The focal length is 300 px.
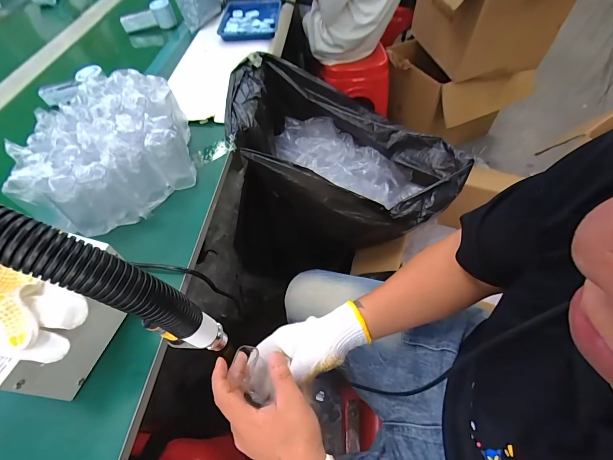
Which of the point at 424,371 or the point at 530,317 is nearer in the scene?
the point at 530,317

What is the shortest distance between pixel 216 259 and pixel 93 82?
29.45 inches

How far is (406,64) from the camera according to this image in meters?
1.392

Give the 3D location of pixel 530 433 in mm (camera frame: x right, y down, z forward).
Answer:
(176, 160, 242)

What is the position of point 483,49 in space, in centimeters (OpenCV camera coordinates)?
(66.8, -68.0, 117.2)

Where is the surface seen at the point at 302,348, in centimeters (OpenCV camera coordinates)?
(-0.6, 15.7, 40.3)

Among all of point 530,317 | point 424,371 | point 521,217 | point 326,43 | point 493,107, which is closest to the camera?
point 530,317

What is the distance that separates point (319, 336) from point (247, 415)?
13.3 cm

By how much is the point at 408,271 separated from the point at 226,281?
851mm

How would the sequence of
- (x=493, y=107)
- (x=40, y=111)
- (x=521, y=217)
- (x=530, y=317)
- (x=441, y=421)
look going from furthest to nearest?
(x=493, y=107)
(x=40, y=111)
(x=441, y=421)
(x=521, y=217)
(x=530, y=317)

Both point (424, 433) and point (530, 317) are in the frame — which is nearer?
point (530, 317)

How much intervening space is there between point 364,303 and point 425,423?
6.81 inches

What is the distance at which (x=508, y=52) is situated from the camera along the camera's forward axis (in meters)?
1.223

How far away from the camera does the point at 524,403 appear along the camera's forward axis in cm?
25.2

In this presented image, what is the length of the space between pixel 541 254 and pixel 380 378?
0.311 metres

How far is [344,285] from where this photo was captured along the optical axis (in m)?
0.603

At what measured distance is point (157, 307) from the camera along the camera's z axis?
20.8 cm

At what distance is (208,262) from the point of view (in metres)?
1.183

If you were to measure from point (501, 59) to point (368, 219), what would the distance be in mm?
1063

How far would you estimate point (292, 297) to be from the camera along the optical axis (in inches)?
25.25

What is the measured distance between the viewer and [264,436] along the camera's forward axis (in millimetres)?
307

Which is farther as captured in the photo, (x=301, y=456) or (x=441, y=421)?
(x=441, y=421)

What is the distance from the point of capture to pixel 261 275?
3.779ft
